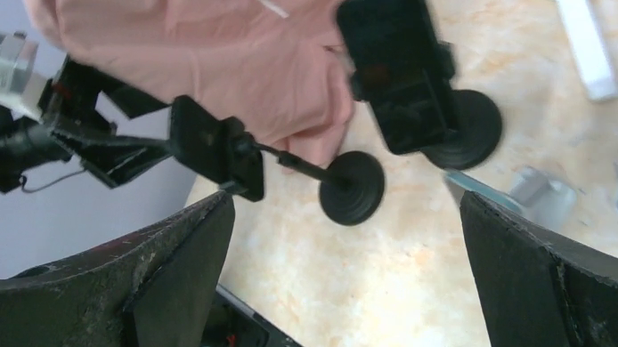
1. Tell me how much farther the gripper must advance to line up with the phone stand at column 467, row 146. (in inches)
9.2 in
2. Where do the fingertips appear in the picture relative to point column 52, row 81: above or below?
below
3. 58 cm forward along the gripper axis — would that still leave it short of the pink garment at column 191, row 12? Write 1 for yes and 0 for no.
0
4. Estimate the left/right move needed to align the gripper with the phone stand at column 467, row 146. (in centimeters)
right 14.4 cm
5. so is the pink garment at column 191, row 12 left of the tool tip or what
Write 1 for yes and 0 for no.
1
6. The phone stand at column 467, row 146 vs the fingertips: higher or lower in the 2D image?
higher
